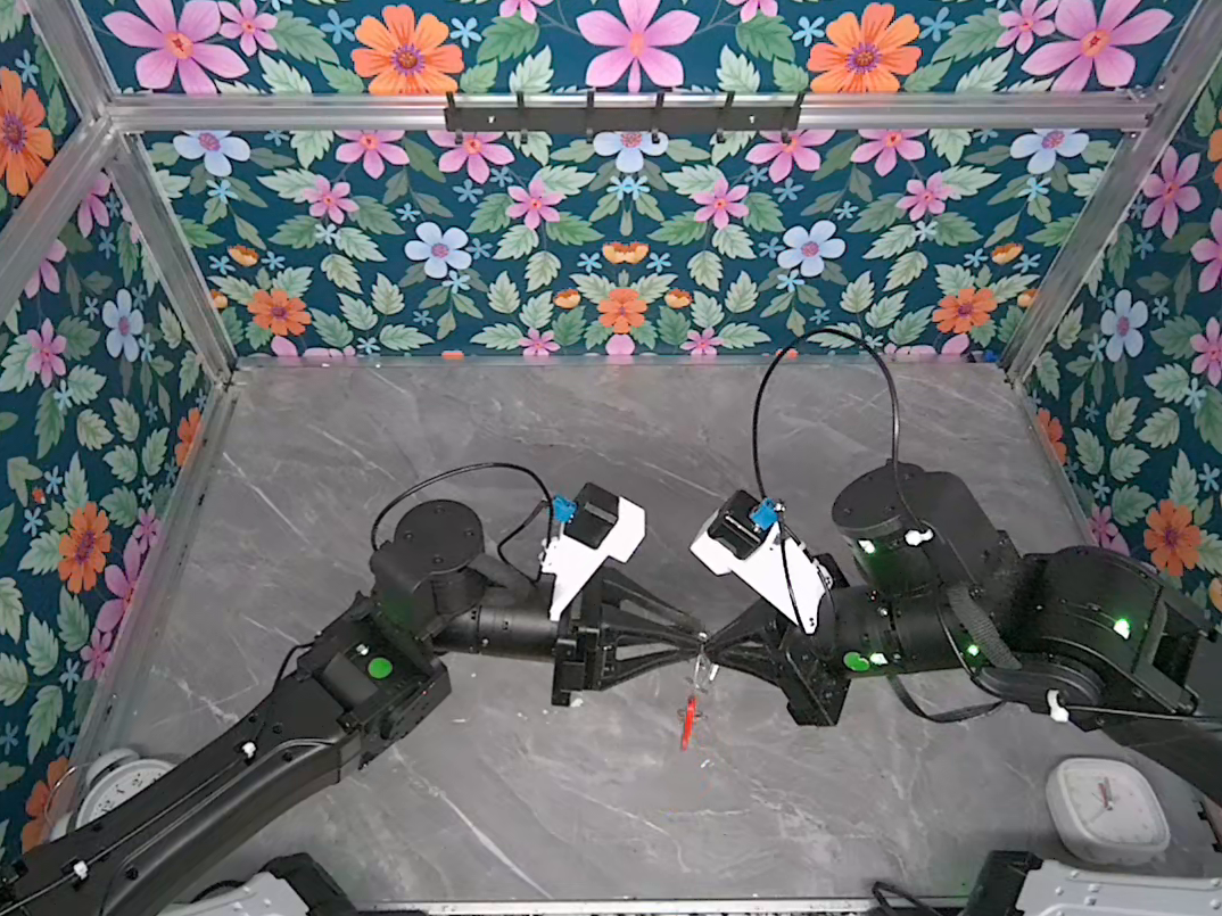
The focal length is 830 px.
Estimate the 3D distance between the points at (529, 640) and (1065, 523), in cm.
87.3
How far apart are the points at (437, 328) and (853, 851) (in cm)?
84.6
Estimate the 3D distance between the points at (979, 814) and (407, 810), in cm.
57.8
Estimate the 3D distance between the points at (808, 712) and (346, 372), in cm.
89.4
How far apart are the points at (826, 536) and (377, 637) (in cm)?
64.9
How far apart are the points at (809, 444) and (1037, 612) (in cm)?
71.7
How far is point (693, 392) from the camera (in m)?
1.203
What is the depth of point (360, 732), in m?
0.517
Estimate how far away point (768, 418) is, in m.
1.173
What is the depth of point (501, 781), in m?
0.859
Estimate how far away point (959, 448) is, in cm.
113.8
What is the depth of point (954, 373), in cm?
122.9
